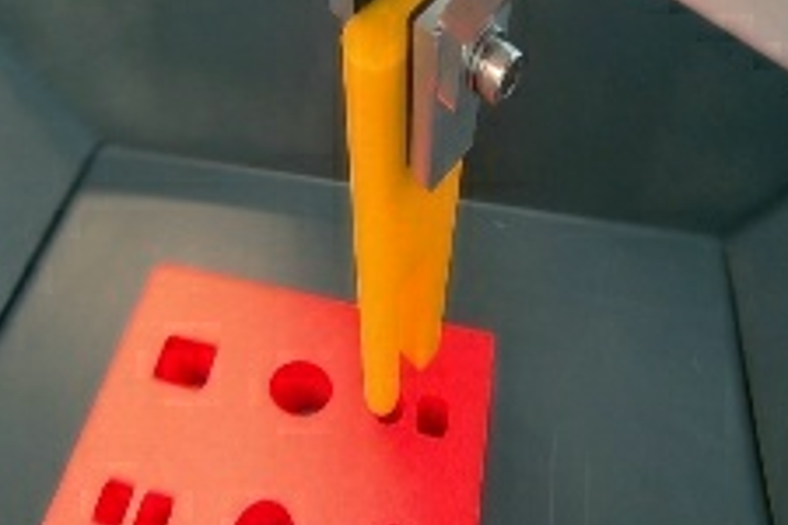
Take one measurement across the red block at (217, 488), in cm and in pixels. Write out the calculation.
Physical span ≈ 22.8 cm
Edges: (65, 475), (476, 510)
Span in the image = sqrt((476 - 65)^2 + (510 - 475)^2) = 412 px
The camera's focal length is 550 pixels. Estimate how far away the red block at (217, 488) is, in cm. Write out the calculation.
Depth = focal length * physical span / span in the image = 550 * 22.8 / 412 = 30.4 cm
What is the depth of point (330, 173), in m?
0.46
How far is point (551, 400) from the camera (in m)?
0.36
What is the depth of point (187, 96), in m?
0.45
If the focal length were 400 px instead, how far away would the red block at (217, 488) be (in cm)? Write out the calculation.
Depth = focal length * physical span / span in the image = 400 * 22.8 / 412 = 22.1 cm
